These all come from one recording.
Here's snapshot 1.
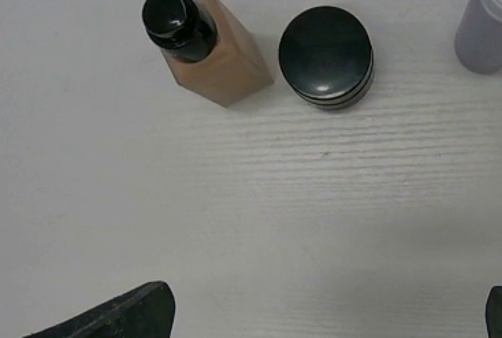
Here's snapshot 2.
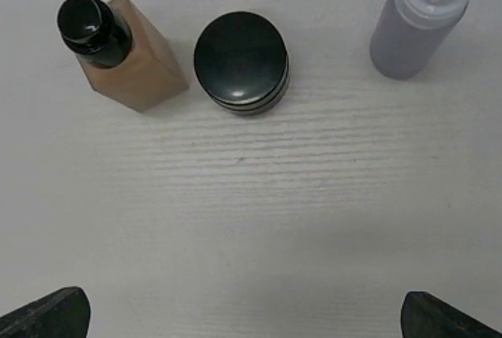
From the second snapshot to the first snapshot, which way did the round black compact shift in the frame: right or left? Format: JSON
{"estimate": "right"}
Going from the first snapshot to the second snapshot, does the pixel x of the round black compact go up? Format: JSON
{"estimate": "no"}
